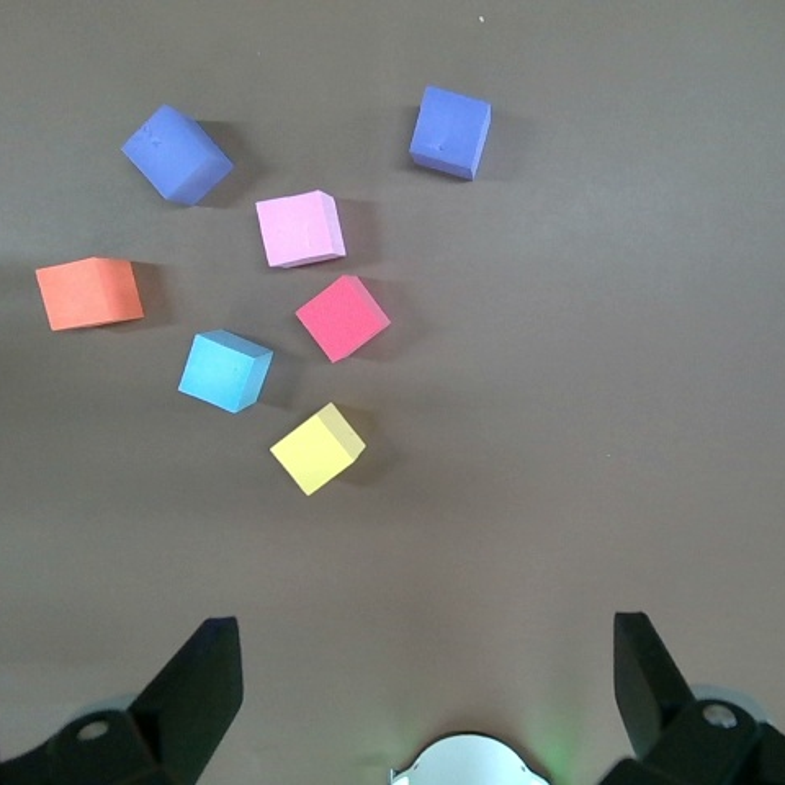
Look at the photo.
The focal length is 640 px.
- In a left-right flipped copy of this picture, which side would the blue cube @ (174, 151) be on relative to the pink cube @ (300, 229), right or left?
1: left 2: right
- 2
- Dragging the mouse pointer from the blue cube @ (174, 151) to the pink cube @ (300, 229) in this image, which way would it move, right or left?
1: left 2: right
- 2
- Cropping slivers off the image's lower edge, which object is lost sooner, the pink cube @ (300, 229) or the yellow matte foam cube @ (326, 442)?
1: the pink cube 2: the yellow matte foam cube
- 2
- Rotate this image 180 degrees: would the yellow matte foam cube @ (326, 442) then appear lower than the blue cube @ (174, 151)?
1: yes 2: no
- 2
